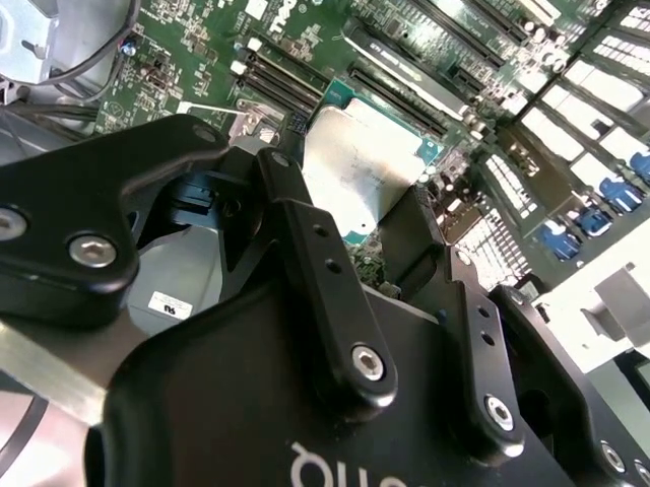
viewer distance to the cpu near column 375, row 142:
5.6 inches
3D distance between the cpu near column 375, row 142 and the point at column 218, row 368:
4.1 inches
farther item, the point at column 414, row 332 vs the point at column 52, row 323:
The point at column 414, row 332
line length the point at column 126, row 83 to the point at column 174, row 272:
6.0 inches
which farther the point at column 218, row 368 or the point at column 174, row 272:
The point at column 174, row 272
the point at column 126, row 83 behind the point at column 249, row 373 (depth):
9.6 inches
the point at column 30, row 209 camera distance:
2.5 inches
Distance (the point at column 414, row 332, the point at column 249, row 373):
1.7 inches
